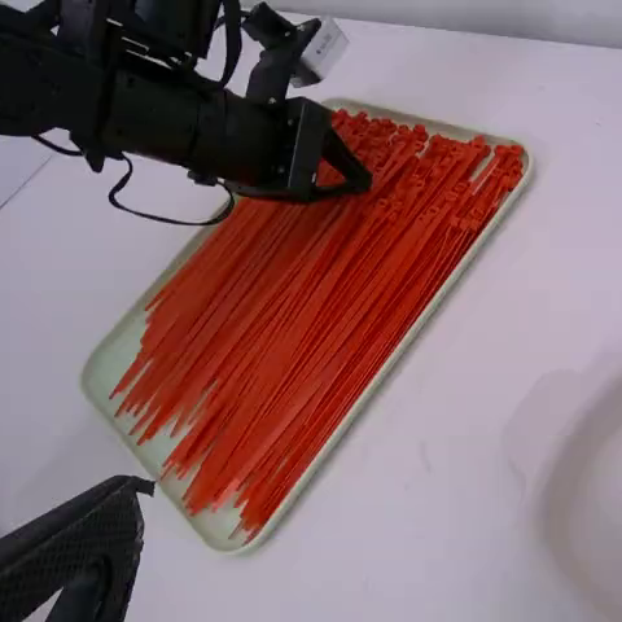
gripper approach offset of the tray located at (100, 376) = 32 cm
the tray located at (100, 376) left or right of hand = left
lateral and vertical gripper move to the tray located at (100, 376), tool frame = left: 26 cm, then down: 17 cm
